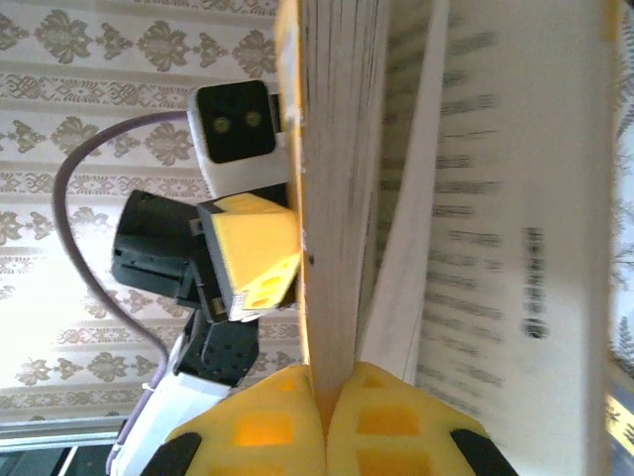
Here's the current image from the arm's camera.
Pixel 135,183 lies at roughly 626 mm from the camera.
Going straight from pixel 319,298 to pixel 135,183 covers 634 mm.
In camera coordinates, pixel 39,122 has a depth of 576 mm.
